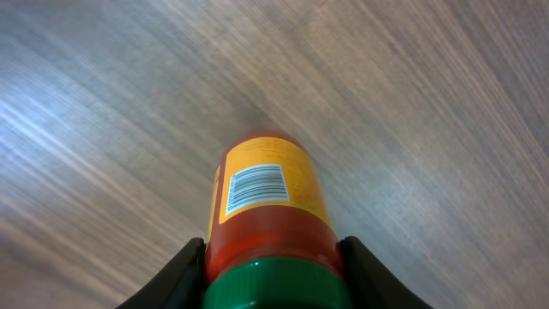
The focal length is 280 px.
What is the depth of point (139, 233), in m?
0.262
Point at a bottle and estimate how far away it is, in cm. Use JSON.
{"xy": [273, 262], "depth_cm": 6.7}
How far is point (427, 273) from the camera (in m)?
0.303
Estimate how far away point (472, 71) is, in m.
0.230
